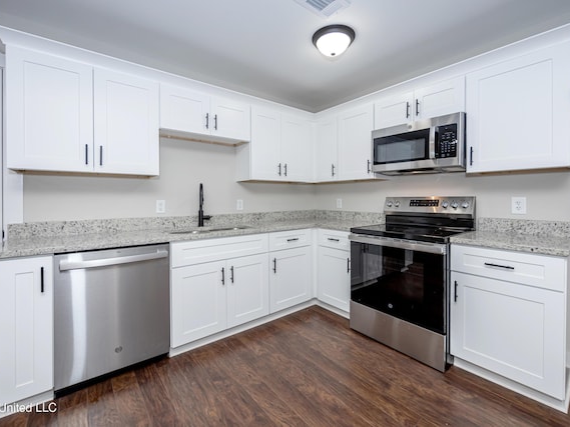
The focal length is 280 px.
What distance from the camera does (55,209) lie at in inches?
84.6

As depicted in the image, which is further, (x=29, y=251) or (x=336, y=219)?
(x=336, y=219)

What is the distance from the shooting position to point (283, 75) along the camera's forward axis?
9.36 feet

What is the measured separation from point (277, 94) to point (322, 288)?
2363 millimetres

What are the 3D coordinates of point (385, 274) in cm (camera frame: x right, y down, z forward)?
(82, 50, 226)

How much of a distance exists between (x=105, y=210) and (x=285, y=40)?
203 cm

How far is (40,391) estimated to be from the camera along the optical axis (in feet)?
5.40

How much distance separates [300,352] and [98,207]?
6.64ft

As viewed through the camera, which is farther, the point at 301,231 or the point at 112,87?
the point at 301,231

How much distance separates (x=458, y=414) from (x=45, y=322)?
2431 mm

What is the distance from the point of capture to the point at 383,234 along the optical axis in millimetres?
2258

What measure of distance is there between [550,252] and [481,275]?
392mm

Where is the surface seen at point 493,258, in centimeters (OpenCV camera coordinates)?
(134, 29, 176)

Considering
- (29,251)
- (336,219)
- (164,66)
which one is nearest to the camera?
(29,251)

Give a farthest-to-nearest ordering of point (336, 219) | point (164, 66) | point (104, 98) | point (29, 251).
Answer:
point (336, 219) > point (164, 66) > point (104, 98) > point (29, 251)

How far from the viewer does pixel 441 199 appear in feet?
8.19

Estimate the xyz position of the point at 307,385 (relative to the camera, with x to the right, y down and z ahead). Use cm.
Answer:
(15, 113, 181)

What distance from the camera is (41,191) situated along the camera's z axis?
2.11 m

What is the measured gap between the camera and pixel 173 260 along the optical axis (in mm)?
2114

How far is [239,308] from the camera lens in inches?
97.9

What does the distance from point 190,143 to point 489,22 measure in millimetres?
2663

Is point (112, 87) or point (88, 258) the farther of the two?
point (112, 87)

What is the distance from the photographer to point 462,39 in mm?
2228
